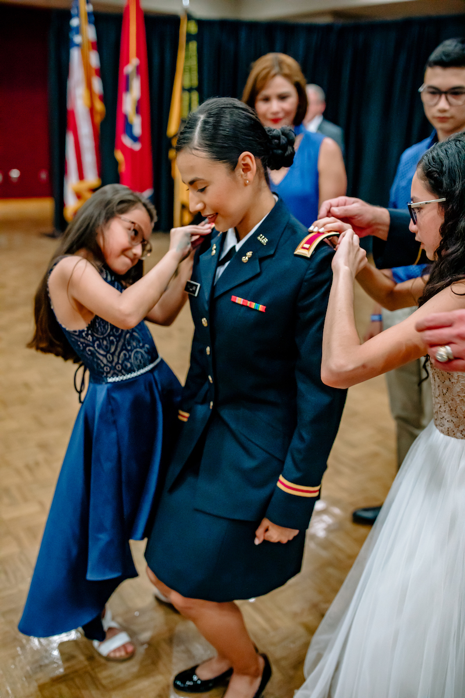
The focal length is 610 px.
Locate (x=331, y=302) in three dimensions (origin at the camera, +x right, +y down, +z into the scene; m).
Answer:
(0.21, -0.10, 1.28)

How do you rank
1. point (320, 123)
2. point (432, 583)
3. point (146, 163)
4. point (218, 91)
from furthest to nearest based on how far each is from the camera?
point (218, 91) → point (146, 163) → point (320, 123) → point (432, 583)

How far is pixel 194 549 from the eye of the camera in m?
1.51

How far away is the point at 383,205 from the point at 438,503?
6.77 m

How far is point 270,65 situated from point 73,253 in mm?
1281

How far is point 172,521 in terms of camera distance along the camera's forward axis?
1584 mm

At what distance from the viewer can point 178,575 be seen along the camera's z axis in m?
1.53

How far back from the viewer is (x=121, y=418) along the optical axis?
5.58 ft

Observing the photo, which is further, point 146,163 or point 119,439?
point 146,163

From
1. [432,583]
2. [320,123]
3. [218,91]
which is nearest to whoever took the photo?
[432,583]

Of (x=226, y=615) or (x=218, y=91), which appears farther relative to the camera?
(x=218, y=91)

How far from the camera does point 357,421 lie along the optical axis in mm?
3518

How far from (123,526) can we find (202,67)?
7.97m

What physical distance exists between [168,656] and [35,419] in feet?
5.93

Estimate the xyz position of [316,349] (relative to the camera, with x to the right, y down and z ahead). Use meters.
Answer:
(0.19, 0.00, 1.38)

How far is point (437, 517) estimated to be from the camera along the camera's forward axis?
135 centimetres

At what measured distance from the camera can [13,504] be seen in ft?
8.46

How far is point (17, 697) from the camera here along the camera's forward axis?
1.70 m

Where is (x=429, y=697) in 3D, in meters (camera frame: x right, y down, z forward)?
(0.42, 0.74, 1.29)

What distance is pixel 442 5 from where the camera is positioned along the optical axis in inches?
271

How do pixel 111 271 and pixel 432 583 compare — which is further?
pixel 111 271

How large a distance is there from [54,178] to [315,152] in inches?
282

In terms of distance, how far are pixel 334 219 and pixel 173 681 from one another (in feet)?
4.54
